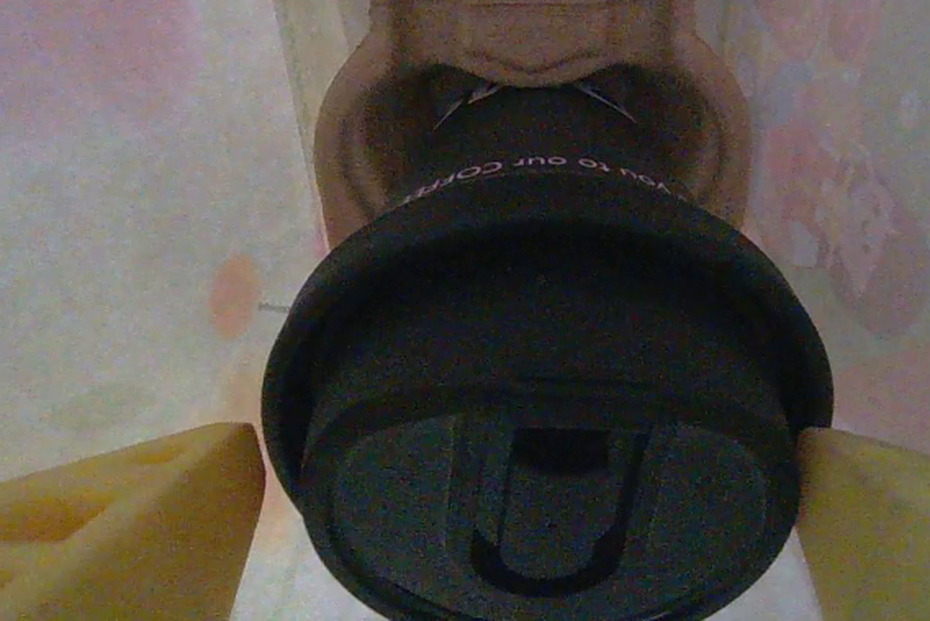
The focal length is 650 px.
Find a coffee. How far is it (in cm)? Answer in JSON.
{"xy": [549, 457], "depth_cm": 7.6}
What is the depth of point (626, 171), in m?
0.099
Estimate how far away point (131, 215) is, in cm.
21.2
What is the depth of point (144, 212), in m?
0.211
